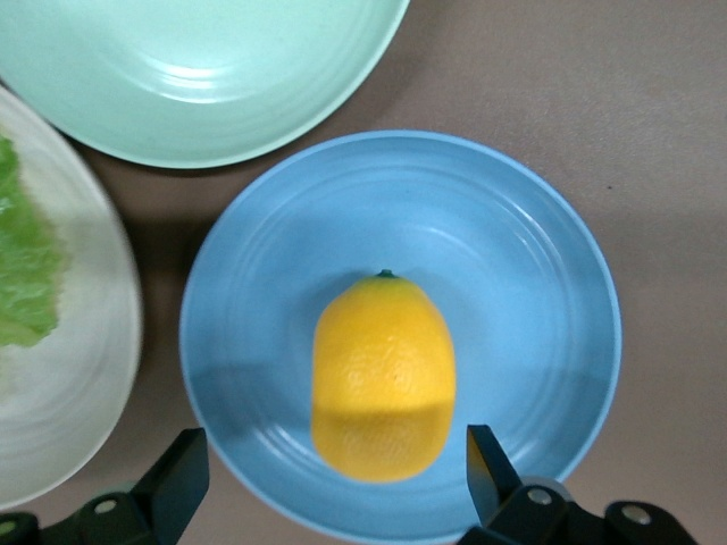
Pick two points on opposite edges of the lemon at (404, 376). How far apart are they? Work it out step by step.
Actual size ≈ 5.6 cm
Edges: (312, 375), (455, 378)
Size in pixels = √((455 − 312)² + (378 − 375)²) = 143 px
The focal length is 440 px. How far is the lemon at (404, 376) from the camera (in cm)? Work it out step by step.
Depth = focal length × actual size ÷ size in pixels = 440 × 5.6 ÷ 143 = 17.2 cm
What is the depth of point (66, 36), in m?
0.189
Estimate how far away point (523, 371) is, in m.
0.213
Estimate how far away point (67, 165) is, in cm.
18.9
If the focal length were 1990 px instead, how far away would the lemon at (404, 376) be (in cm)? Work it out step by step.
Depth = focal length × actual size ÷ size in pixels = 1990 × 5.6 ÷ 143 = 77.9 cm
